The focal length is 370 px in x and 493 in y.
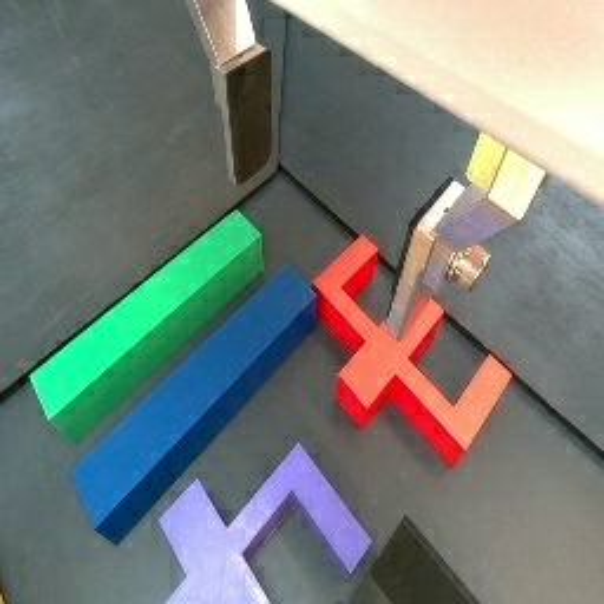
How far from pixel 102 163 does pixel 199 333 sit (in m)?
0.144

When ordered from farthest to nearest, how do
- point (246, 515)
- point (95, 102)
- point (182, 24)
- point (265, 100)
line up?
point (182, 24) > point (95, 102) > point (246, 515) > point (265, 100)

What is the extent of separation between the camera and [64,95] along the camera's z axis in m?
0.314

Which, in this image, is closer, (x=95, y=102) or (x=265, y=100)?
(x=265, y=100)

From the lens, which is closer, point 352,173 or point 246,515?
point 246,515

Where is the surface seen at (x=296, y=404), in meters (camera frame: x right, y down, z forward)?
(0.001, 0.062, 0.304)

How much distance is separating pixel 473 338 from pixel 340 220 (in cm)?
15.9

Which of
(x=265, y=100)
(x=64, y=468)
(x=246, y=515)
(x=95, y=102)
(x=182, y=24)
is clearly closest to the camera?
(x=265, y=100)

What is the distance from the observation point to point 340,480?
27.6 centimetres

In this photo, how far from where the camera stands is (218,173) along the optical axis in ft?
1.280

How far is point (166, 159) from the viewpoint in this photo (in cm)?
36.1

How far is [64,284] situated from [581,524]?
0.429 m

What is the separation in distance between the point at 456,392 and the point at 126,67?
0.368 metres

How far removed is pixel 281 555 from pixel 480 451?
163mm

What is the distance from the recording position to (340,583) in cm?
24.5

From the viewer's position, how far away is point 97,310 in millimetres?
332

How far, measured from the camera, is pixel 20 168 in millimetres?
299

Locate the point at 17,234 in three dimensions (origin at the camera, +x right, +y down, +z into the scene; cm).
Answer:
(-22.7, -4.3, 29.9)

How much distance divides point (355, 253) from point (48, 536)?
11.40 inches

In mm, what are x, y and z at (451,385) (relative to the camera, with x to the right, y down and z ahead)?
(133, 51, 311)

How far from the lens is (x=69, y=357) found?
28.1 centimetres

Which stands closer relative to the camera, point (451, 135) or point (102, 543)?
point (102, 543)

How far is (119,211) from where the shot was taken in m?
0.339
